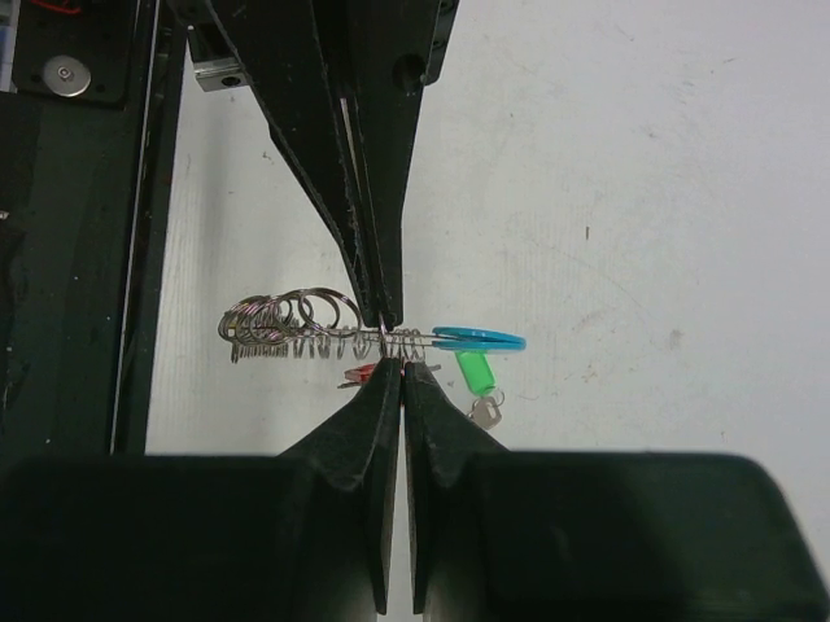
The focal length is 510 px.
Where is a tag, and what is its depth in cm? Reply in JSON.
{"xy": [485, 414], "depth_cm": 41.5}
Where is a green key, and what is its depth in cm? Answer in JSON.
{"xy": [474, 363], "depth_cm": 41.3}
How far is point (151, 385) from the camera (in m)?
0.358
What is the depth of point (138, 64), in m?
0.374
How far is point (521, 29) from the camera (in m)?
0.460
